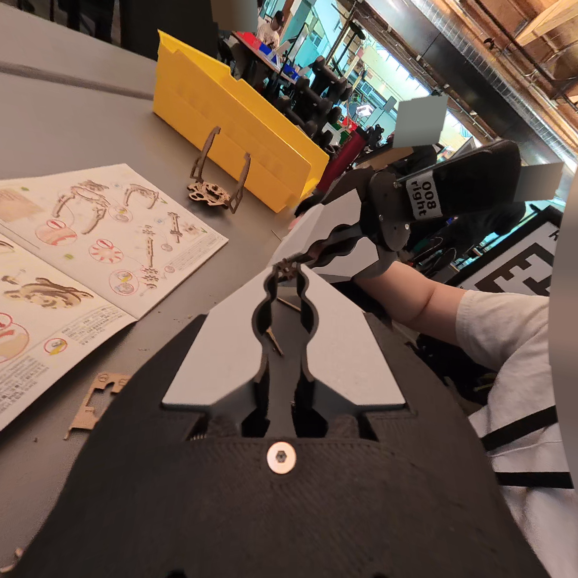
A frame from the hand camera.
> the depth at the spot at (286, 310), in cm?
About 28.3 cm
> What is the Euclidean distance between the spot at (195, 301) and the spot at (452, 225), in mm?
About 3569 mm
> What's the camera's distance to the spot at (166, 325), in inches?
About 7.4 in
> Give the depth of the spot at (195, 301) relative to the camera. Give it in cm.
About 21.7 cm
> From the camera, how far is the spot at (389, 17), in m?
About 4.510 m
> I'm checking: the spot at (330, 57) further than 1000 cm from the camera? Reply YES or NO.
NO
